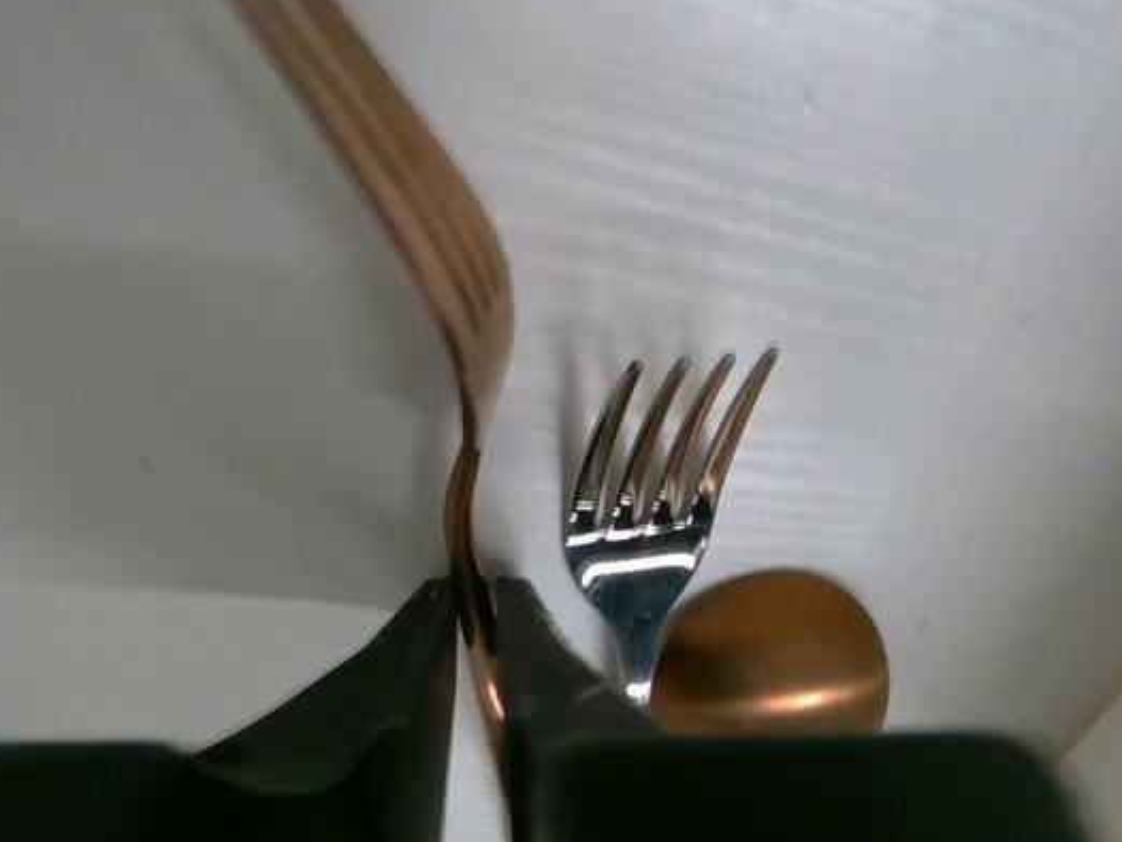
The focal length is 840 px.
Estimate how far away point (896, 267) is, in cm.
12.8
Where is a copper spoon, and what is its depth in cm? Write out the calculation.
Location: (775, 651)
Opposite edges: (662, 651), (884, 651)
Apparent size = 884 - 662 = 222 px
Physical size: about 4.6 cm
Depth = focal length * physical size / apparent size = 840 * 4.6 / 222 = 17.4 cm
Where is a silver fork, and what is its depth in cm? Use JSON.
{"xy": [632, 559], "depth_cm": 15.0}
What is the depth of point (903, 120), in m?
0.116
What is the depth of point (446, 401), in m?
0.129
